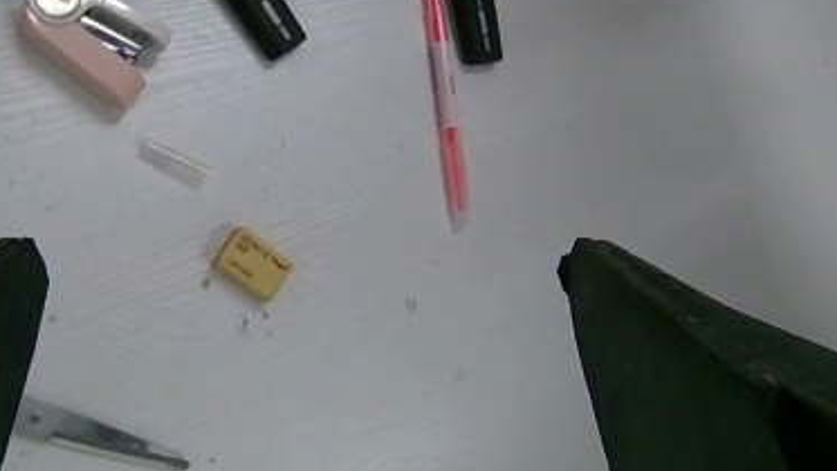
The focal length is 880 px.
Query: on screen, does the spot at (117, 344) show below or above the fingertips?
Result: below
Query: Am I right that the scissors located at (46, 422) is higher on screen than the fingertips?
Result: no
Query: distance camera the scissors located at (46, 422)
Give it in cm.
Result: 37.2
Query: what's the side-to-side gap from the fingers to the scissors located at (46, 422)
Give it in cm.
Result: 11.8 left
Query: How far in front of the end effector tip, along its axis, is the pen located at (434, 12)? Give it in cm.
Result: 29.1
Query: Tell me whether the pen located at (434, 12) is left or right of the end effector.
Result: right
